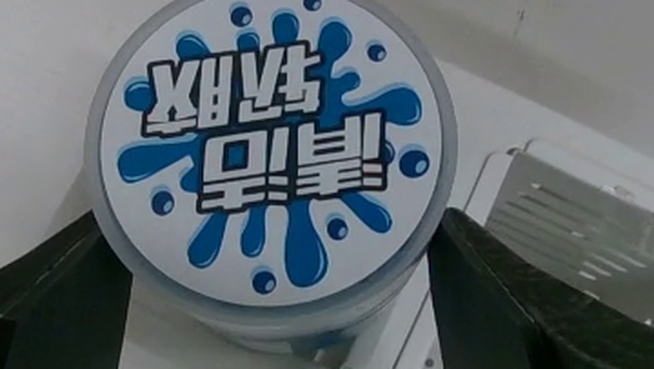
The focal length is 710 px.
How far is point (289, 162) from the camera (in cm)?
12.0
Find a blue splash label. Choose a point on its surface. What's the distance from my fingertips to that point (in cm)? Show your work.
Where the fingertips would meet: at (282, 220), depth ≈ 14.9 cm
Blue splash label: at (271, 133), depth ≈ 12.2 cm
Ahead = object depth - fingertip depth = 12.2 - 14.9 = -2.7 cm
Right of the fingertips ≈ -0.1 cm
Down from the fingertips ≈ -1.8 cm
Total distance = sqrt(ahead^2 + right^2 + down^2) = sqrt((-2.7)^2 + (-0.1)^2 + (-1.8)^2) = 3.2 cm
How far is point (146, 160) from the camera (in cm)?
12.1
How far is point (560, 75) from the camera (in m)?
0.345
